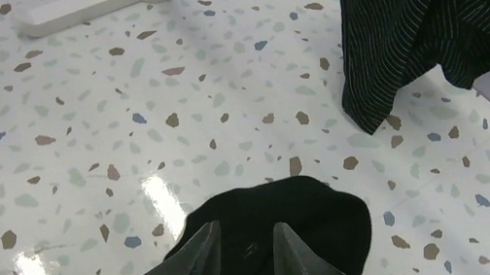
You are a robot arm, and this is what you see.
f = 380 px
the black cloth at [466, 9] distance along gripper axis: 0.223 meters
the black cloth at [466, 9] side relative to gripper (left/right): right
